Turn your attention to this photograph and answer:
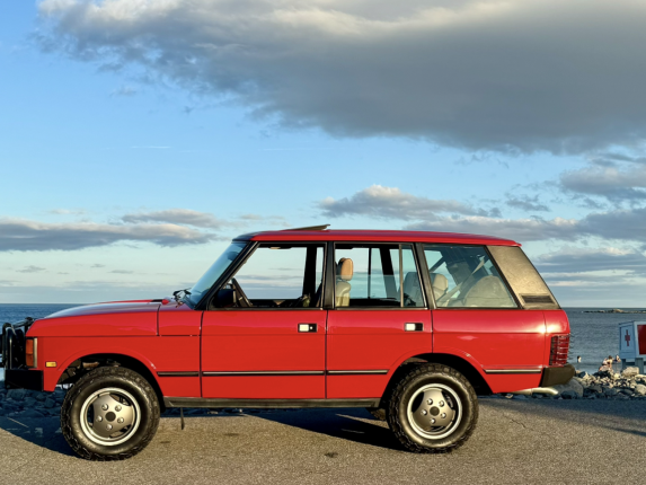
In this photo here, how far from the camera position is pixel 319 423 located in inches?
321

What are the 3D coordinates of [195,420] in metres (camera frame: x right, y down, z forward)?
(-1.50, 2.10, 8.48)

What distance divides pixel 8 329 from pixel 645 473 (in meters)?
6.06

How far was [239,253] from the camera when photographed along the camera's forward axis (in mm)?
6899

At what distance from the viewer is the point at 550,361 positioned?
693cm

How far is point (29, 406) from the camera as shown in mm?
12931

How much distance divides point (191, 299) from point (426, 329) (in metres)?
2.31

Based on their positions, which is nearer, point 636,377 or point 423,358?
point 423,358

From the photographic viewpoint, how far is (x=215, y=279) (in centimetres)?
688

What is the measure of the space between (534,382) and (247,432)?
119 inches

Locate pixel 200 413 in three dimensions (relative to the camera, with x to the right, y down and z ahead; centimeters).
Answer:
(-161, 224, 943)

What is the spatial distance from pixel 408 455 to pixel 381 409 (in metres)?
1.68

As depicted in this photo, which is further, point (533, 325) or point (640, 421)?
point (640, 421)

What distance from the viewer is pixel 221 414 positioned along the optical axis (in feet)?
31.2

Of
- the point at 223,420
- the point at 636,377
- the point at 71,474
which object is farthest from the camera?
the point at 636,377

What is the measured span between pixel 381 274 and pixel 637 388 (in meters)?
7.81

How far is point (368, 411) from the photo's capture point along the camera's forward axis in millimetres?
8813

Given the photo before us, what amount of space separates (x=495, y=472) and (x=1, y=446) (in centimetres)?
478

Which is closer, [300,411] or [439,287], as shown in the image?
[439,287]

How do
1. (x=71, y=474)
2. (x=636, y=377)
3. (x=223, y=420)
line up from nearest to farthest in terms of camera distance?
(x=71, y=474)
(x=223, y=420)
(x=636, y=377)

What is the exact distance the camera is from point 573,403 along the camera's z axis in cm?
1024

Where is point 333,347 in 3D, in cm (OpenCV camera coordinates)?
(9, 98, 667)

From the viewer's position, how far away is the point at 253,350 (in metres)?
6.63
